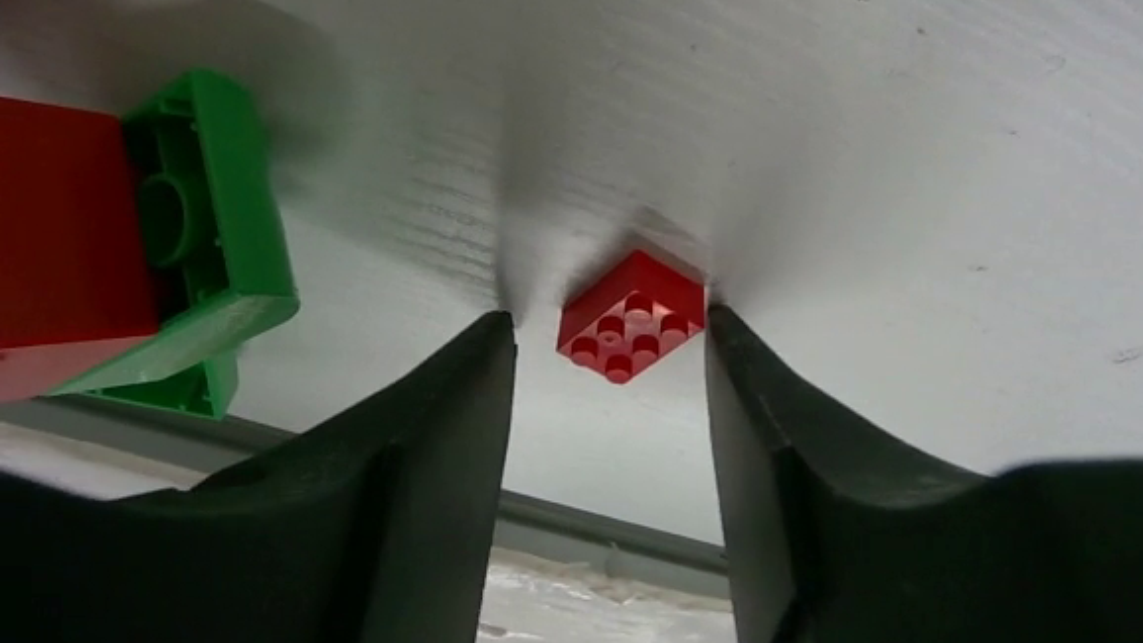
The red lego at (x=643, y=307) width? -> 18 millimetres
How long is it, the red lego at (x=643, y=307)? -> 25 millimetres
What's the depth to the red lego at (x=643, y=307)? -> 136 millimetres
